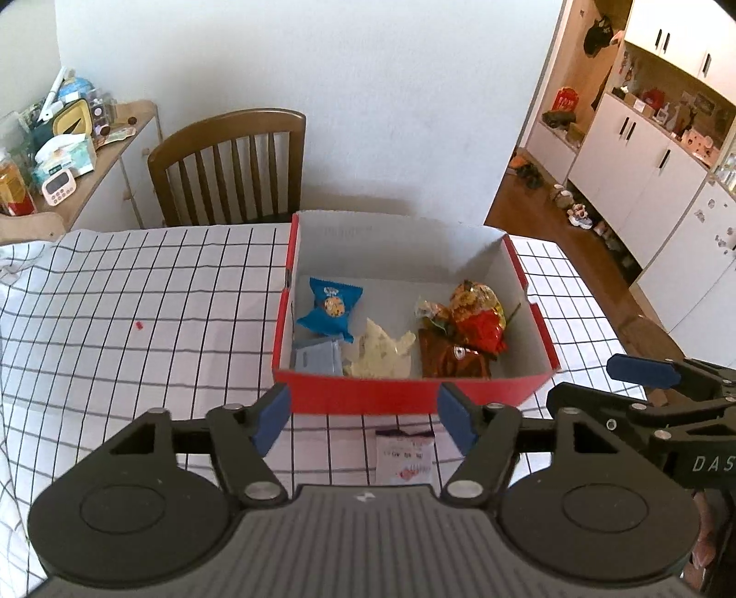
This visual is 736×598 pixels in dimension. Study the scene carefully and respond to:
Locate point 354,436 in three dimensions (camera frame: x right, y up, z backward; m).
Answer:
(-0.010, -0.139, -0.351)

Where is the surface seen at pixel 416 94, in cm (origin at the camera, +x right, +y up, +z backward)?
(16.9, 69.3, -96.2)

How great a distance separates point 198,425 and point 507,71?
1.280 meters

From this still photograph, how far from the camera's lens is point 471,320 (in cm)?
38.0

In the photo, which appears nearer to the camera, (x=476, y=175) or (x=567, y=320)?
(x=567, y=320)

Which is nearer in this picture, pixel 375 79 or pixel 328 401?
pixel 328 401

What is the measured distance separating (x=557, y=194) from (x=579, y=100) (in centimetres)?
101.0

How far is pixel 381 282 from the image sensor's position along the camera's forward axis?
0.487 metres

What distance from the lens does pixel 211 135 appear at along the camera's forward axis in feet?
2.480

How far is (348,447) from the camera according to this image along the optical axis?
342 millimetres

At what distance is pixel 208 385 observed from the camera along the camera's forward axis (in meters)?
0.363

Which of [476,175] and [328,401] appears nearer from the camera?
[328,401]

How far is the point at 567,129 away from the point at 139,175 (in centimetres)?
290.8

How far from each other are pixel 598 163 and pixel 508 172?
76.6cm

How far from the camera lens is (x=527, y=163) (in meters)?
2.442

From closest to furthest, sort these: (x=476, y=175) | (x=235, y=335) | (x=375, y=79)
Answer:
1. (x=235, y=335)
2. (x=375, y=79)
3. (x=476, y=175)

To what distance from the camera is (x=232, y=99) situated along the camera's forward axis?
881 mm

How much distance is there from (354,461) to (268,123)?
0.859 m

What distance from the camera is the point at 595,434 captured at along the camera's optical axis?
0.239 feet

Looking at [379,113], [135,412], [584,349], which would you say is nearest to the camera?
[135,412]

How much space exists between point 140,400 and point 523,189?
8.798 feet

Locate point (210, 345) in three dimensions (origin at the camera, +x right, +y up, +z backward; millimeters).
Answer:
(-190, -48, -394)

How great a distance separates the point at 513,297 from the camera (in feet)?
1.333
